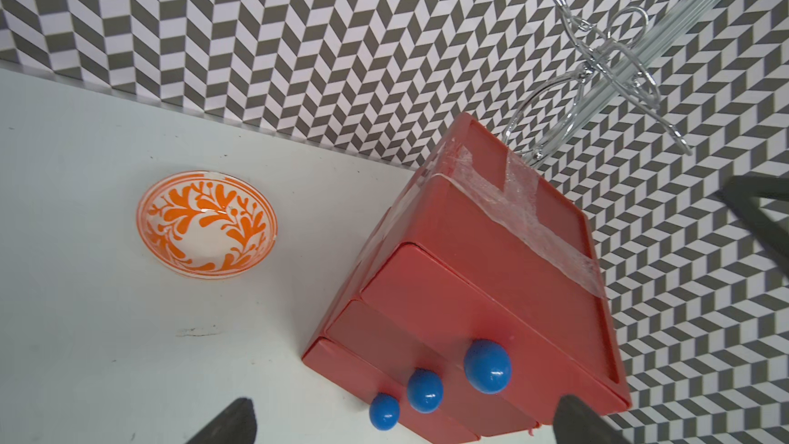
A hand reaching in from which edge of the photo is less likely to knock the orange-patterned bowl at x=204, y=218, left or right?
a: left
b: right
b: right
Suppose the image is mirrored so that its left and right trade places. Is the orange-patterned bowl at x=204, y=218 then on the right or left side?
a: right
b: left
a: right
